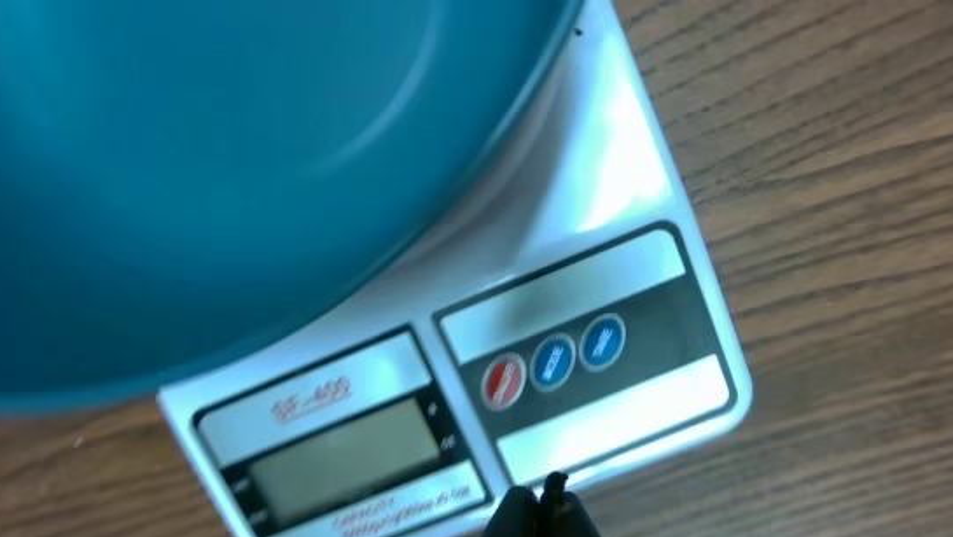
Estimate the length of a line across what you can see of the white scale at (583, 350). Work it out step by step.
Real size ≈ 15.1 cm
Opposite edges: (164, 408), (689, 204)
Size in pixels = √((689 - 164)² + (408 - 204)²) = 563 px
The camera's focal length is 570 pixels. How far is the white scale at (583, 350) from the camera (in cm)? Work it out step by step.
Distance = focal length × real size / size in pixels = 570 × 15.1 / 563 = 15.3 cm
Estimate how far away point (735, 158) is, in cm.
16.5
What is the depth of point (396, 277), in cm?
14.7
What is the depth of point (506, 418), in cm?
15.5
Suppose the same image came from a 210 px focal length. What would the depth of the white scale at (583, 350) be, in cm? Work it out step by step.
Distance = focal length × real size / size in pixels = 210 × 15.1 / 563 = 5.6 cm
